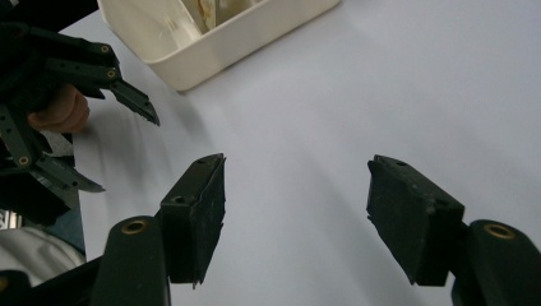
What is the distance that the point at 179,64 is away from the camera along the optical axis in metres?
0.258

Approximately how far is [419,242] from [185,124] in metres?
0.244

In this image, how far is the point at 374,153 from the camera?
20.6cm

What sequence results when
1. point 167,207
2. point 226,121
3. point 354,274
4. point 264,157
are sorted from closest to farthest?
point 167,207 < point 354,274 < point 264,157 < point 226,121

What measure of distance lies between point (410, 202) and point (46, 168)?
219 millimetres

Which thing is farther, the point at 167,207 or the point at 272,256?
the point at 272,256

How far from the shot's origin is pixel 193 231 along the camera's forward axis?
70 mm

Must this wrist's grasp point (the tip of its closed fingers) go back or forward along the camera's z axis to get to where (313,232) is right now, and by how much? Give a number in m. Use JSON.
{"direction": "forward", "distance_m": 0.077}

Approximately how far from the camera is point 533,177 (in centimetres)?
16.8

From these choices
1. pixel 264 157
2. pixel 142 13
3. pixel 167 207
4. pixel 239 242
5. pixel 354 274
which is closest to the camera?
pixel 167 207

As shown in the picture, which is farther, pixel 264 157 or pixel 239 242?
pixel 264 157

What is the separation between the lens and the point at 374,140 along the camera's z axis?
211 mm

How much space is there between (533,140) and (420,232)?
0.567 ft

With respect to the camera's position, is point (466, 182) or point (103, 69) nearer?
point (466, 182)

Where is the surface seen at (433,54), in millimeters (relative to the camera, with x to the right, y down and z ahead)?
(139, -84, 235)

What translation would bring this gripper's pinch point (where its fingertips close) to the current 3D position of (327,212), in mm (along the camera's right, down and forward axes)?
(31, 35, 81)

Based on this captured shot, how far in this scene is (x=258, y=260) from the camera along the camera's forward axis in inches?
7.49

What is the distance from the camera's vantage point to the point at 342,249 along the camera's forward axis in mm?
179

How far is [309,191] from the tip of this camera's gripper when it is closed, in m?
0.097

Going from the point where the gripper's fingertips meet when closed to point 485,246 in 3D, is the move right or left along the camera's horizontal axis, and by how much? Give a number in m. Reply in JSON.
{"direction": "right", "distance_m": 0.038}

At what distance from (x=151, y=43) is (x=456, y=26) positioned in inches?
12.58

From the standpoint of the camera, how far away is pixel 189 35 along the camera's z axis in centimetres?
34.4

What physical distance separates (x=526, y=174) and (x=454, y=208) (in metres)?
0.154

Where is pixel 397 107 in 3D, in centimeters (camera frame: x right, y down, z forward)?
(10.1, -3.6, 21.9)

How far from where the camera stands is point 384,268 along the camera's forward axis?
0.167 meters

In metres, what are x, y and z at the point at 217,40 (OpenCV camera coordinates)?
(-0.048, -0.104, 0.255)

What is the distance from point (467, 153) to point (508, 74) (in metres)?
0.077
